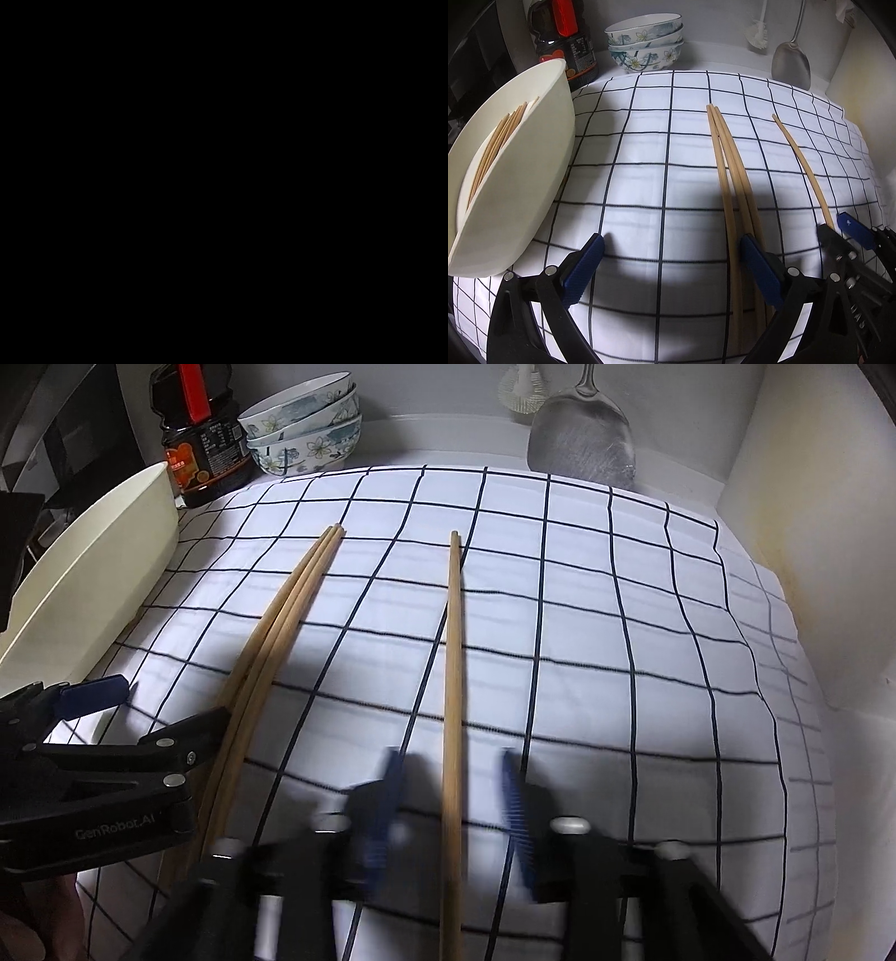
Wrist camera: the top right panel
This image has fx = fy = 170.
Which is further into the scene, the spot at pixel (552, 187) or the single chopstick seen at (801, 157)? the single chopstick seen at (801, 157)
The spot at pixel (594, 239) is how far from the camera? 98 mm
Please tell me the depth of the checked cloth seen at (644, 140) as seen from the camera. 158 mm
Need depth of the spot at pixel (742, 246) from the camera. 107 mm
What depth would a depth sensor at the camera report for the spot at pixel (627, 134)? 163 mm
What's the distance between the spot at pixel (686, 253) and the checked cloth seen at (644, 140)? 108 mm
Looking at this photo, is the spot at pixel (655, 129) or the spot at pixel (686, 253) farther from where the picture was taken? the spot at pixel (655, 129)
